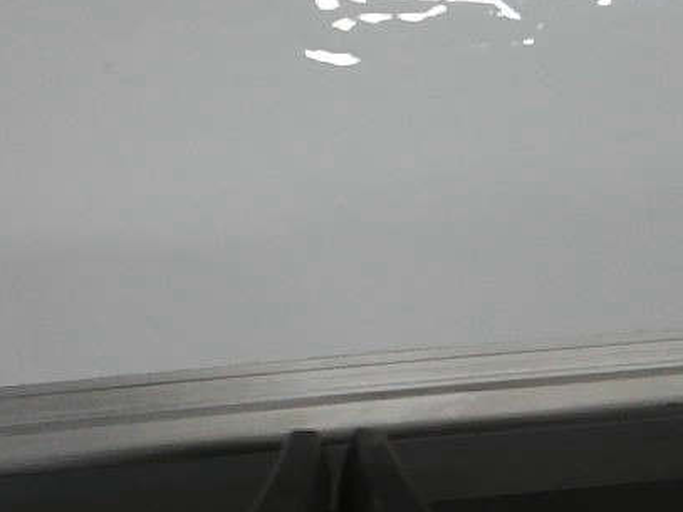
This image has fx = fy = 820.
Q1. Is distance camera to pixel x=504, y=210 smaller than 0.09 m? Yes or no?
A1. No

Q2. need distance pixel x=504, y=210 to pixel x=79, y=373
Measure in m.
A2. The distance is about 0.107 m.

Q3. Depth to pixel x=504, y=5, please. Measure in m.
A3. 0.208 m or so.

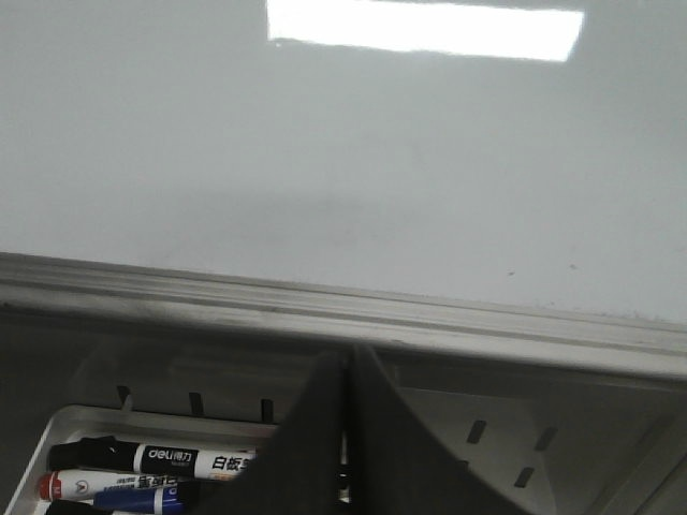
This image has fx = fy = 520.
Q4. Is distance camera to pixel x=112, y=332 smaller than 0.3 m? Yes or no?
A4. Yes

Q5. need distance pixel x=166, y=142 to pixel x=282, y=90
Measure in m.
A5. The distance is about 0.047 m.

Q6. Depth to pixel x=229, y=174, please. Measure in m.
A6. 0.195 m or so.

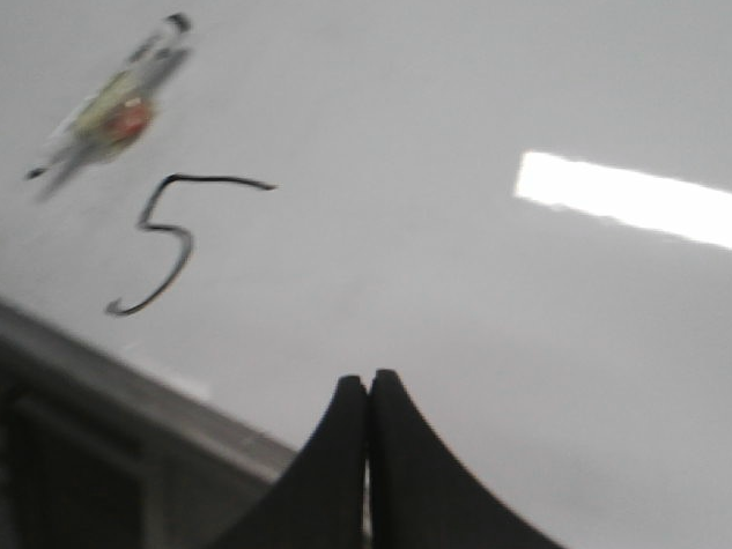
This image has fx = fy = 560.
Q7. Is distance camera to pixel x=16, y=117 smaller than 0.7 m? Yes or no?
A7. Yes

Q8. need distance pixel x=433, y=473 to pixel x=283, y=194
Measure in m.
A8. The distance is about 0.262 m.

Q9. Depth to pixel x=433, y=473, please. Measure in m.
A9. 0.078 m or so.

